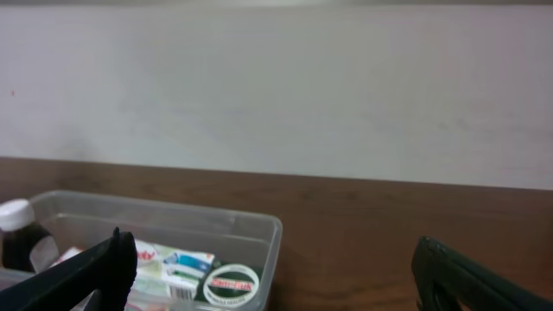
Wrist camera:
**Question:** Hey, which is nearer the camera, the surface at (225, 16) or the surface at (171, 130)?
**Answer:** The surface at (225, 16).

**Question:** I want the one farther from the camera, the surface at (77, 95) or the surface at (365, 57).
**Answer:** The surface at (77, 95).

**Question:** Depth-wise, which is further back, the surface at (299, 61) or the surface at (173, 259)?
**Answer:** The surface at (299, 61).

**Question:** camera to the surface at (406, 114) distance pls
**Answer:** Around 570 mm.

